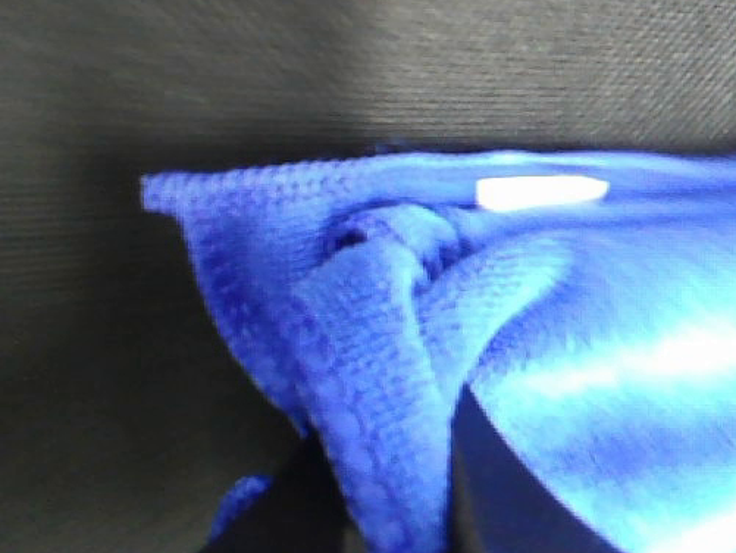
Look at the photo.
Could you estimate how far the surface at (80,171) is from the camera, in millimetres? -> 113 millimetres
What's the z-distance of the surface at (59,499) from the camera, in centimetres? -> 12.4 centimetres
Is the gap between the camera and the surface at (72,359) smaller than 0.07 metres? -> no
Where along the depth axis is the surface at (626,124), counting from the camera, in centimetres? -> 14.0 centimetres
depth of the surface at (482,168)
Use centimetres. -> 12.7 centimetres
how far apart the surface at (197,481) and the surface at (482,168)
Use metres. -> 0.074 metres
